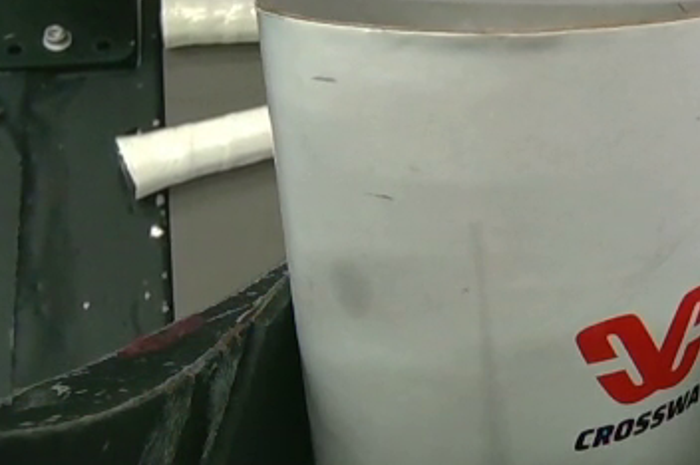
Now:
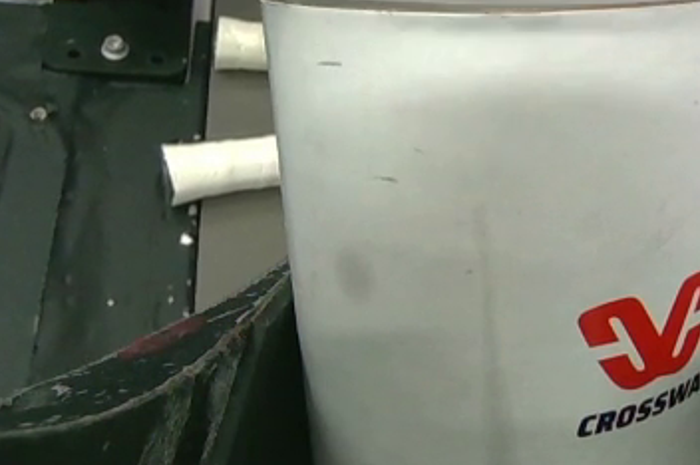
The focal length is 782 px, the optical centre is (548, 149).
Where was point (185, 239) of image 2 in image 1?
[155, 231]
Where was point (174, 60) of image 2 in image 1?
[121, 44]
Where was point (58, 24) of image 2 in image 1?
out of view
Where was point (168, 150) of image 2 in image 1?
[122, 143]
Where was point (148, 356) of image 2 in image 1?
on the gripper
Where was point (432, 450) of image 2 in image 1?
moved
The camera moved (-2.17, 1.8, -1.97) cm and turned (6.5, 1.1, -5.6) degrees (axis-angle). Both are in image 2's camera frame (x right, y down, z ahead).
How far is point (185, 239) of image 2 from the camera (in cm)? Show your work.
Match in image 1: (155, 231)
Lens distortion: small
Corrected for the turn = (155, 231) rotated by (-6.5, -1.1, 5.6) degrees = (119, 282)
Parallax in x = 119 - 185 = -66 px
Pixels from centre = 119 - 548 = -429 px
Depth = (focal length * move right - pixels from centre * move ahead) / parallax = (782 * (-2.17) - (-429) * (-1.97)) / (-66) = (-1696.94 - 845.13) / (-66) = -2542.07 / (-66) = 38.5 cm
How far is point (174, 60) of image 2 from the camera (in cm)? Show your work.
Match in image 1: (121, 44)
Lens distortion: small
Corrected for the turn = (121, 44) rotated by (-6.5, -1.1, 5.6) degrees = (114, 91)
Parallax in x = 114 - 174 = -60 px
Pixels from centre = 114 - 548 = -434 px
Depth = (focal length * move right - pixels from centre * move ahead) / parallax = (782 * (-2.17) - (-434) * (-1.97)) / (-60) = (-1696.94 - 854.98) / (-60) = -2551.92 / (-60) = 42.5 cm
